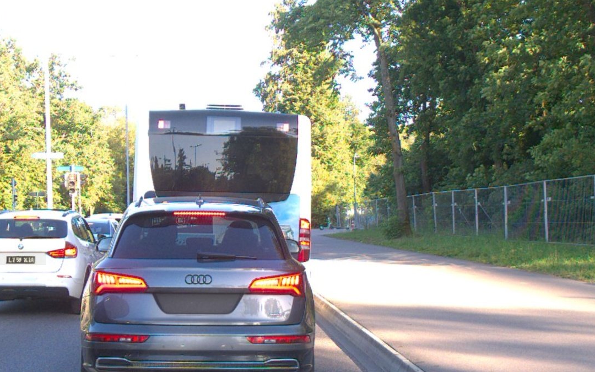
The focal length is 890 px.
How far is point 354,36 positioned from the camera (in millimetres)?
45970

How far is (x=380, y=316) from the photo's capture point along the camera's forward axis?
11.9m

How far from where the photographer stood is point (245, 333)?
645 cm

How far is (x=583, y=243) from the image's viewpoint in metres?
22.7

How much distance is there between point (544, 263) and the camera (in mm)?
19623

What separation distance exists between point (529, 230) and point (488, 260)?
27.0 ft

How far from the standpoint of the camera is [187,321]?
255 inches

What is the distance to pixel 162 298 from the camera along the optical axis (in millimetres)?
6489

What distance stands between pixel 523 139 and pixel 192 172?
26.8 m

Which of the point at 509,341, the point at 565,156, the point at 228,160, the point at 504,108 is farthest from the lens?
the point at 504,108

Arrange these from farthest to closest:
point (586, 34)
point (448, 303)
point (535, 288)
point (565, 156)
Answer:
point (586, 34)
point (565, 156)
point (535, 288)
point (448, 303)

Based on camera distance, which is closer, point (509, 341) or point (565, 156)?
point (509, 341)

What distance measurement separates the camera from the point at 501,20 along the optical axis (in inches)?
1362

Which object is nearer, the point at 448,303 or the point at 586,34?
the point at 448,303

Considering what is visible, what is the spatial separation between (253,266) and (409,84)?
45331mm

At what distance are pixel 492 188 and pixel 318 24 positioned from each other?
9.75m

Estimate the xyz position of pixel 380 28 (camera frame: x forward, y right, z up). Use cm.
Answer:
(4026, 365, 665)

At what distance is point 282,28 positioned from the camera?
142ft

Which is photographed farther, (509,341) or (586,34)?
(586,34)

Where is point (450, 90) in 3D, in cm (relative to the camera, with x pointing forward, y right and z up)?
(4045, 678, 406)

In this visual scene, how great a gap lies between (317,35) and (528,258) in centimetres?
2000

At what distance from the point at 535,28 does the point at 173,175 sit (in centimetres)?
2049

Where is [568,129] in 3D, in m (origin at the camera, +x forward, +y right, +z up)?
(28.70, 8.46, 1.66)
